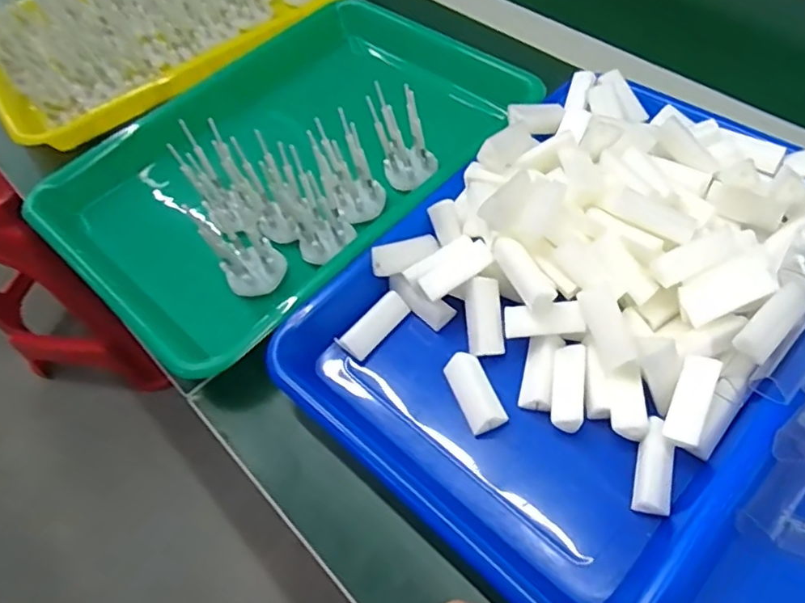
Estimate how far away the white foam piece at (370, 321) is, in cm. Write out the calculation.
Edge pixels: (347, 353), (402, 298)
True span ≈ 4.8 cm
Span in the image = sqrt((402 - 347)^2 + (353 - 298)^2) = 78 px
Focal length ≈ 590 px
Distance = focal length * true span / span in the image = 590 * 4.8 / 78 = 36.3 cm
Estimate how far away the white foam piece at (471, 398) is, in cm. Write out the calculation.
Edge pixels: (455, 353), (493, 430)
True span ≈ 4.9 cm
Span in the image = sqrt((493 - 455)^2 + (430 - 353)^2) = 86 px
Distance = focal length * true span / span in the image = 590 * 4.9 / 86 = 33.6 cm
